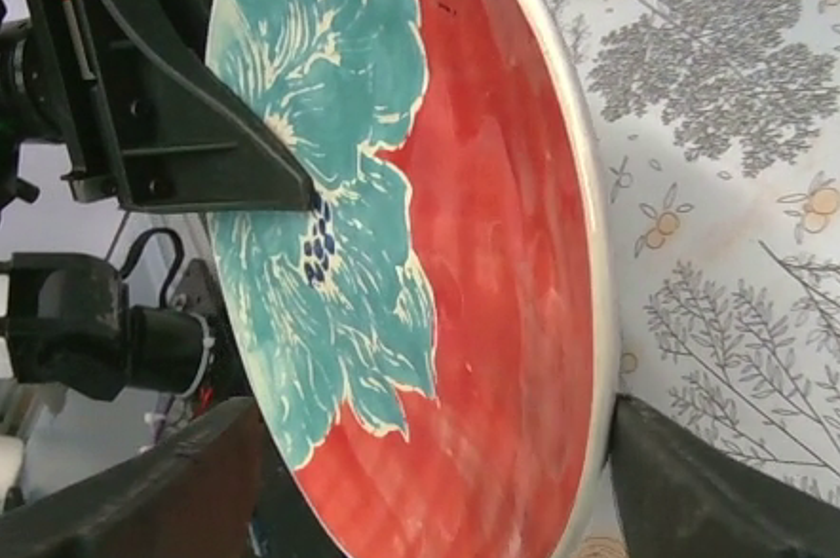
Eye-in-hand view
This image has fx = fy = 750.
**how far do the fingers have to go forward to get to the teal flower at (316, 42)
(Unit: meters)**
0.127 m

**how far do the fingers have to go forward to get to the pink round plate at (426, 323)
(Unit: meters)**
0.058 m

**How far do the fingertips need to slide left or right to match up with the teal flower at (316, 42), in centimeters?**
Left by 3.7 cm

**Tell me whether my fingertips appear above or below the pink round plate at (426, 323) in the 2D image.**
Below

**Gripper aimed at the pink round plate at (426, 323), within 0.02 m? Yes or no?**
No

